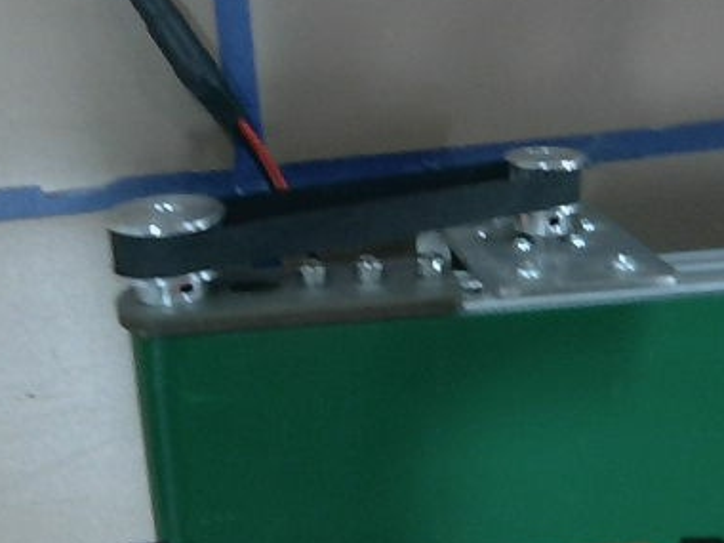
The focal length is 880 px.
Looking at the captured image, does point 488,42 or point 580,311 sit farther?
point 488,42

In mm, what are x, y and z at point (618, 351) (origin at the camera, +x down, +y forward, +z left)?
(20, 222, -64)

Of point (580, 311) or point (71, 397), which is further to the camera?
point (71, 397)

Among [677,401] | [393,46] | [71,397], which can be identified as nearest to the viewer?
[677,401]

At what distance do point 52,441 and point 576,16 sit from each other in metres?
0.215

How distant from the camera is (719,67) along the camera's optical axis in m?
0.274

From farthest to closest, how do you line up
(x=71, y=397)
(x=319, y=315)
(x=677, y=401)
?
1. (x=71, y=397)
2. (x=677, y=401)
3. (x=319, y=315)

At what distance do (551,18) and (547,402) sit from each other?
0.115 metres

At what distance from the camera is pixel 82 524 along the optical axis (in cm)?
30.5

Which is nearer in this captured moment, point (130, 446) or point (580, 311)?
point (580, 311)

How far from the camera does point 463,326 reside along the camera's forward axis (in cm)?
21.4

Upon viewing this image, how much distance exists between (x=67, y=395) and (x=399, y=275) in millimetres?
132

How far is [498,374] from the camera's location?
0.219m

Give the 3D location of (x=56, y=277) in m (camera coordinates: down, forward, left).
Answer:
(0.002, 0.272, 0.095)

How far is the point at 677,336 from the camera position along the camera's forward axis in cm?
22.3

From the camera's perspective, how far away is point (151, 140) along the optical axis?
0.261 metres

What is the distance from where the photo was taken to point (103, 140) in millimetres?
259

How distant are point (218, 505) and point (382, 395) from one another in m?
0.050

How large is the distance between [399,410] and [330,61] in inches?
4.16

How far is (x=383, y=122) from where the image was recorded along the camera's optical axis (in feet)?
0.877

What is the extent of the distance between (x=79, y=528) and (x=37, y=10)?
0.173 metres

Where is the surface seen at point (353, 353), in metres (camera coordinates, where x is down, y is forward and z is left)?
(0.020, 0.212, 0.002)

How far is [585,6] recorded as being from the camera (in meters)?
0.262
